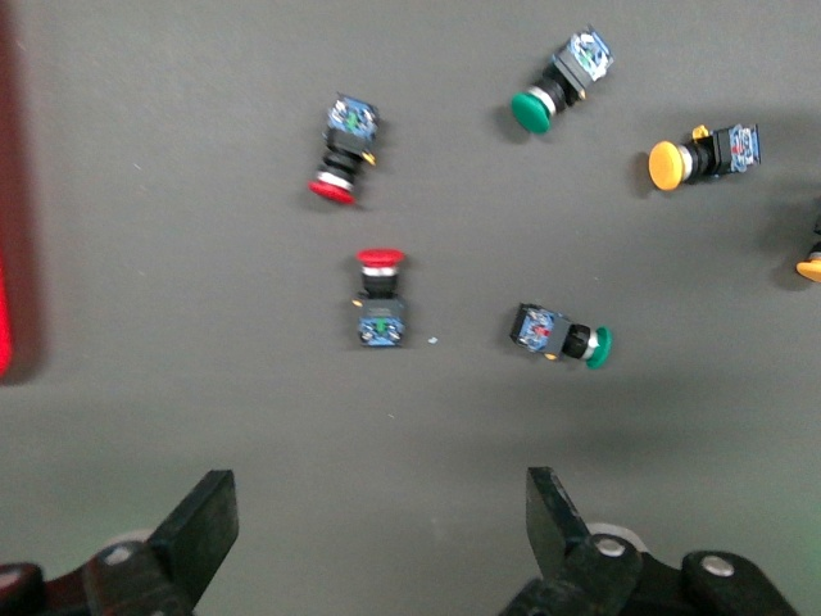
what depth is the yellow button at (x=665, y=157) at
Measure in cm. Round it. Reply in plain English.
The camera is separated from the yellow button at (x=665, y=157) by 40 centimeters.
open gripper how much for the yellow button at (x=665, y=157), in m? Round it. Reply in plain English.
Edge to edge, the yellow button at (x=665, y=157) spans 0.03 meters.
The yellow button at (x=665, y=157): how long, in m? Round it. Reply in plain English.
The longest measurement of the yellow button at (x=665, y=157) is around 0.04 meters.
